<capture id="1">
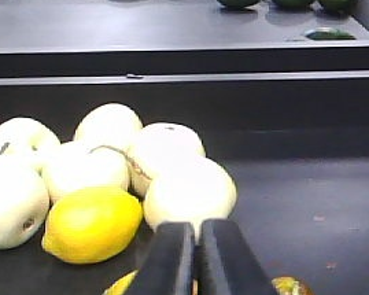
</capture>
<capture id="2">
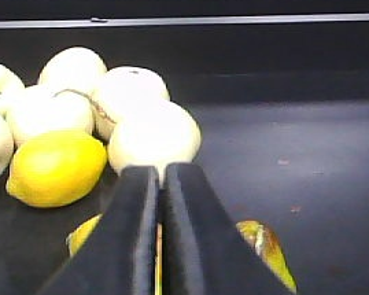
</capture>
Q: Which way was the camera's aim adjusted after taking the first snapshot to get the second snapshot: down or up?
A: Down.
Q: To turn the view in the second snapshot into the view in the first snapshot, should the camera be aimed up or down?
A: Up.
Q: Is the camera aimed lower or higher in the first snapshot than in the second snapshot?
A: Higher.
